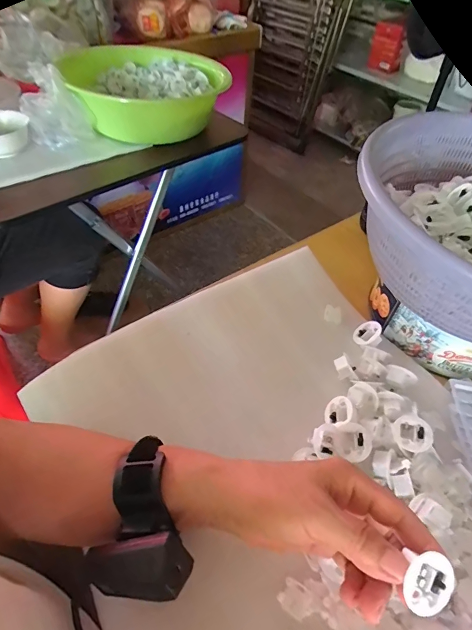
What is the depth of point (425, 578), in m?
0.209
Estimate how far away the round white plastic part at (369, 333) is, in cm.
43.2
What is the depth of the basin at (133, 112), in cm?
79.9
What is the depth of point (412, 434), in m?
0.335
